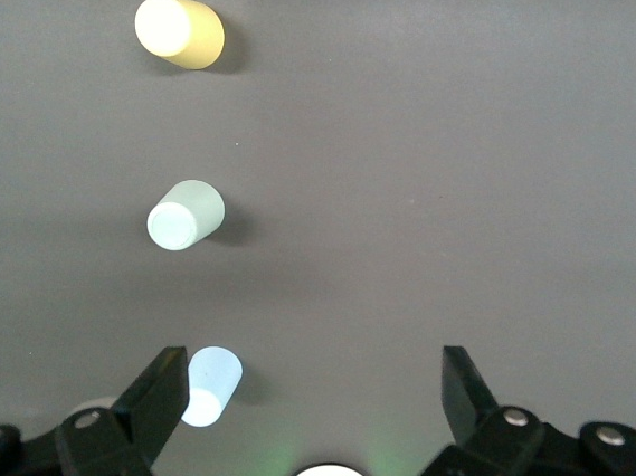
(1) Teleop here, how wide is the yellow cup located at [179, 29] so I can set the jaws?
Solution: About 6.6 cm.
